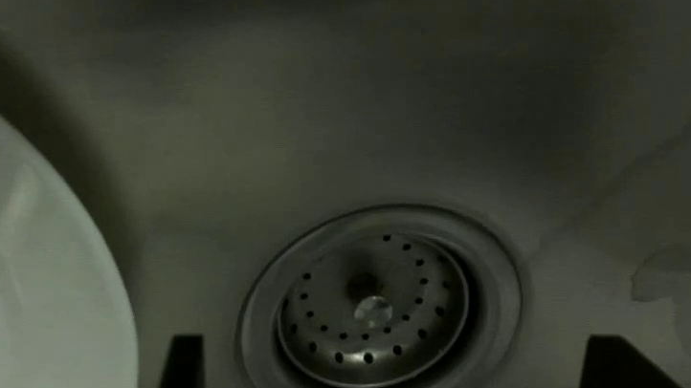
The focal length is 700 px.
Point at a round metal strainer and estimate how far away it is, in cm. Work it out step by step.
Position in the image: (373, 312)
Opposite edges: (285, 351), (463, 274)
Size in pixels = √((463 − 285)² + (351 − 274)²) = 194 px
Real size ≈ 7.7 cm
Depth = focal length × real size / size in pixels = 700 × 7.7 / 194 = 27.8 cm
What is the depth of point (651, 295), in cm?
27.8
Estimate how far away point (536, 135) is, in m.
0.235
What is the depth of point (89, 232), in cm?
20.7
